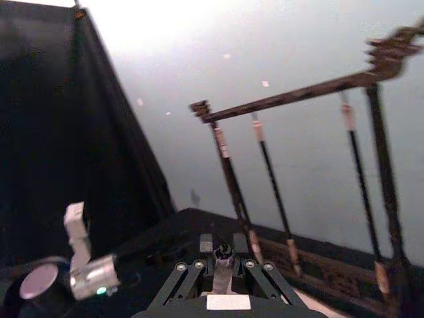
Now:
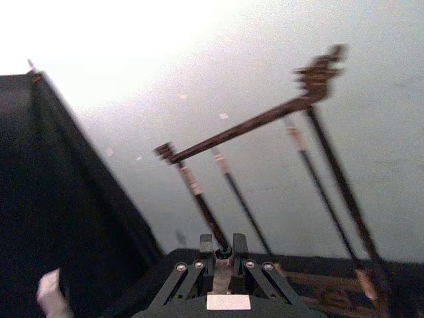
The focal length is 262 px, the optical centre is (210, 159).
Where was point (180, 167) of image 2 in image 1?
[213, 127]
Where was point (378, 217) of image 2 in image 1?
[405, 217]
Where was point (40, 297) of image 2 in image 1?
[66, 221]
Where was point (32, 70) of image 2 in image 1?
[77, 5]
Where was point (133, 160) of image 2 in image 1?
[162, 114]
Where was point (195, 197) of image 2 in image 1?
[223, 159]
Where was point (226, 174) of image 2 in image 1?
[260, 142]
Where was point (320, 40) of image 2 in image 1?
[397, 12]
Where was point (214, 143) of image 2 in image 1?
[257, 108]
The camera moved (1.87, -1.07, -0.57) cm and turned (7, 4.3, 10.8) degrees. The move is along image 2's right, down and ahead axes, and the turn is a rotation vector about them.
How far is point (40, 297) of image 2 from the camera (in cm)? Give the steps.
Same point in image 1: (66, 221)
Lens distortion: small
Without the rotation = (66, 221) rotated by (-7, -4.3, -10.8) degrees = (51, 290)
Parallax in x = 51 − 40 = 11 px
Pixels from centre = 51 − 210 = -159 px
Depth = (focal length × move right − pixels from centre × move ahead) ÷ parallax = (262 × 1.87 − (-159) × (-0.57)) ÷ 11 = (489.94 − 90.63) ÷ 11 = 399.31 ÷ 11 = 36.3 cm
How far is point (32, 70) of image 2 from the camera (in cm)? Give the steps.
Same point in image 1: (77, 5)
Lens distortion: small
Without the rotation = (77, 5) rotated by (-7, -4.3, -10.8) degrees = (36, 68)
Parallax in x = 36 − 32 = 4 px, too small to triangulate
Estimated depth ≈ 102.7 cm
